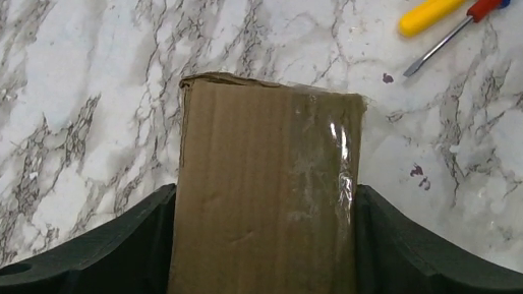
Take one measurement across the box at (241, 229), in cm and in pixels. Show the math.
Physical span: about 5.7 cm
Opposite edges: (174, 228), (352, 232)
Apparent span = sqrt((352 - 174)^2 + (232 - 228)^2) = 178 px
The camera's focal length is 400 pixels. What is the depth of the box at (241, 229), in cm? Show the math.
Depth = focal length * physical span / apparent span = 400 * 5.7 / 178 = 12.8 cm
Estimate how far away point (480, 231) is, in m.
0.29
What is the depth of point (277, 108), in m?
0.14
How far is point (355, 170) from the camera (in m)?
0.14
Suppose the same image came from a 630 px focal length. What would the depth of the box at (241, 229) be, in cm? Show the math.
Depth = focal length * physical span / apparent span = 630 * 5.7 / 178 = 20.2 cm
